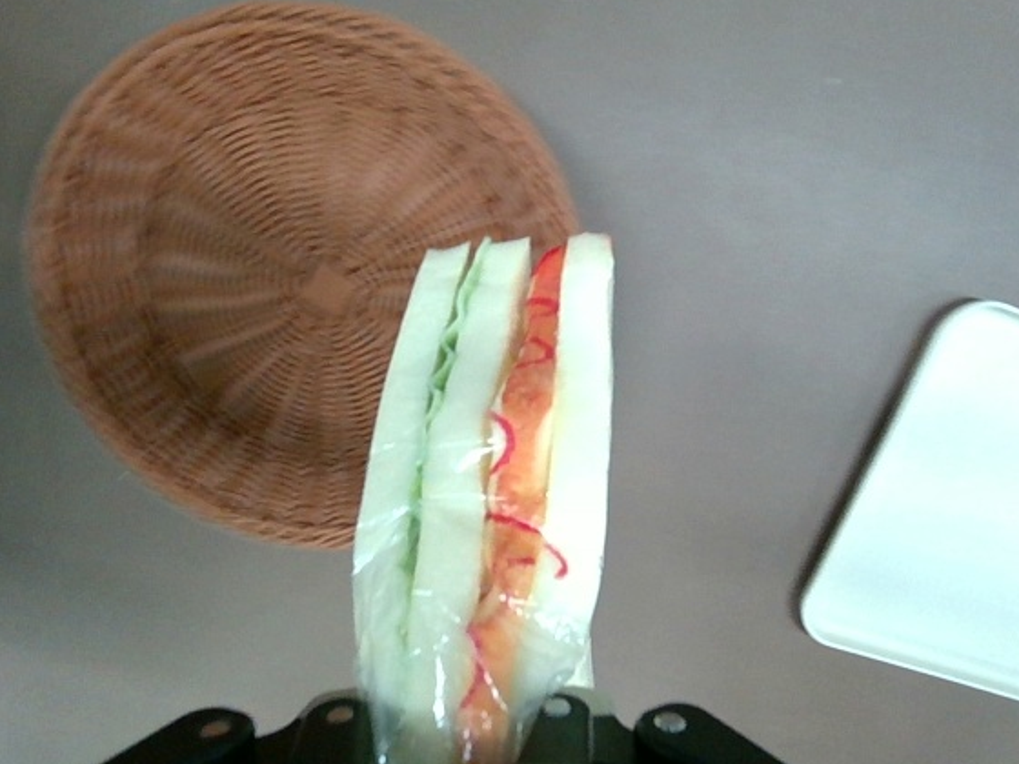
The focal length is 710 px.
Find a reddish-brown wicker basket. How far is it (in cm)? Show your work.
Pixel: (250, 182)
Opposite edges: (118, 452), (419, 34)
Span in pixels = √((419 - 118)² + (452 - 34)²) = 515 px
True span ≈ 27.7 cm
Depth = focal length × true span / span in pixels = 710 × 27.7 / 515 = 38.2 cm
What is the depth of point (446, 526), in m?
0.127
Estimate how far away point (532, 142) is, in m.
0.360
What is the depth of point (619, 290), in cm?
44.1
